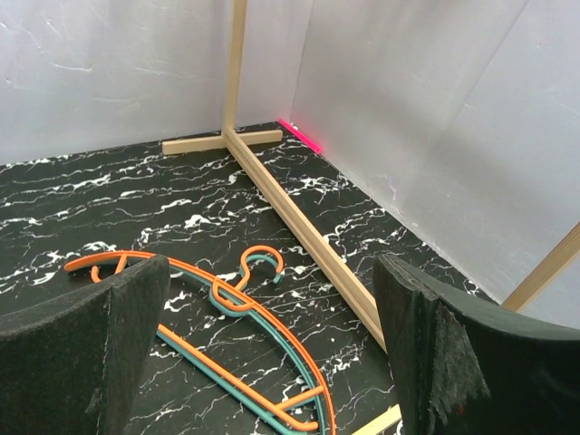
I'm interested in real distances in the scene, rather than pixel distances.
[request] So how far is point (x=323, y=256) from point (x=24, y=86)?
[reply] 55.9 centimetres
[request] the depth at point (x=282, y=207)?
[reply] 61.8 centimetres
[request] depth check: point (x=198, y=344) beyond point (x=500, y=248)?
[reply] Nope
